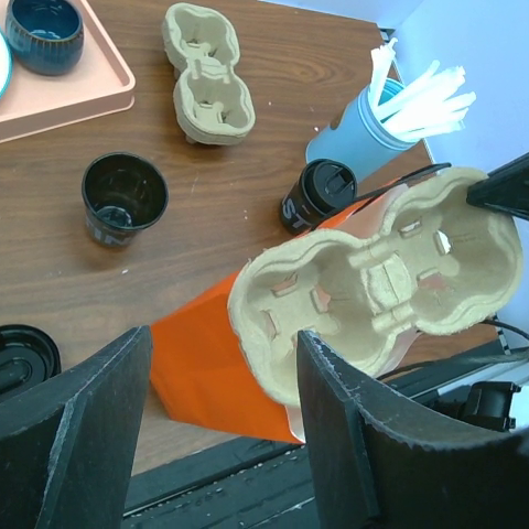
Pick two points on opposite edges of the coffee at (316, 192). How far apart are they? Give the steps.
Physical span ≈ 11.8 cm
Edges: (280, 217), (350, 170)
Span in the image = √((350 − 280)² + (217 − 170)²) = 84 px
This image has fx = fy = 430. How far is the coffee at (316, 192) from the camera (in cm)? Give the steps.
Distance from the camera = focal length × physical span / span in the image = 430 × 11.8 / 84 = 60.4 cm
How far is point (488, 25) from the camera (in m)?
0.80
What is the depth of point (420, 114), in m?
0.61
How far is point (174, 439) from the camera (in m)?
0.49
